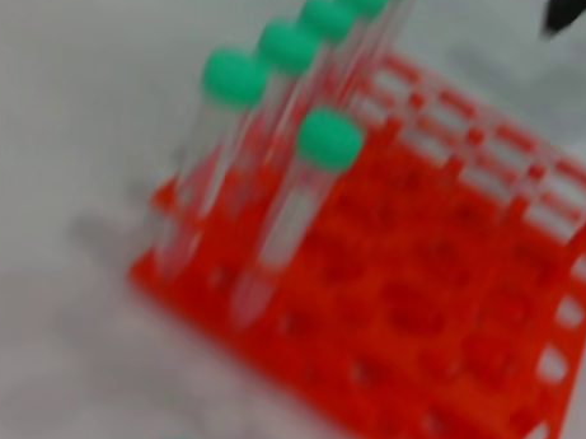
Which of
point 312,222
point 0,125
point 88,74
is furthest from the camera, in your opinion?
point 88,74

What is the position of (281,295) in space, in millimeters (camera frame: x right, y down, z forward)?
(-5, 32, 326)

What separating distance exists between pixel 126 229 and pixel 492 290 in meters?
0.16

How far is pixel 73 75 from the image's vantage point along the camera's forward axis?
40.4 cm

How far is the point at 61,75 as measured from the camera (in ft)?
1.31

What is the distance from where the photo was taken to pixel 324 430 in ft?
1.01

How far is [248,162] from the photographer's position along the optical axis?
0.31 meters

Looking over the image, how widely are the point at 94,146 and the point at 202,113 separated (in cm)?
12.6

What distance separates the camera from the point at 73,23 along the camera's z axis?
0.43 meters

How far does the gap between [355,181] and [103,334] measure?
0.424 ft

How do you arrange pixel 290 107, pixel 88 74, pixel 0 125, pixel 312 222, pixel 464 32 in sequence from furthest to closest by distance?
pixel 464 32
pixel 88 74
pixel 0 125
pixel 290 107
pixel 312 222

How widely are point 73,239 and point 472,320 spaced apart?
168mm

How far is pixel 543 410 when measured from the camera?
11.28 inches

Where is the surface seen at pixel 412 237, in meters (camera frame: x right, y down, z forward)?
(0.051, 0.008, 0.328)

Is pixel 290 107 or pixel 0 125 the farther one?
pixel 0 125

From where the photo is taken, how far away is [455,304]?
304 mm

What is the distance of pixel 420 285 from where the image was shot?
303 mm

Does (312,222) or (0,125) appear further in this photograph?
(0,125)

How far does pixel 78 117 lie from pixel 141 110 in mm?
35

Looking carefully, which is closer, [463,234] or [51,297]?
[51,297]

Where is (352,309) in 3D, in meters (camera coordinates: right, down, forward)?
(0.022, 0.033, 0.283)

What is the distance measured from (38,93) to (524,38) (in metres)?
0.43

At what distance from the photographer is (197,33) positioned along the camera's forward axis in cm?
47.5
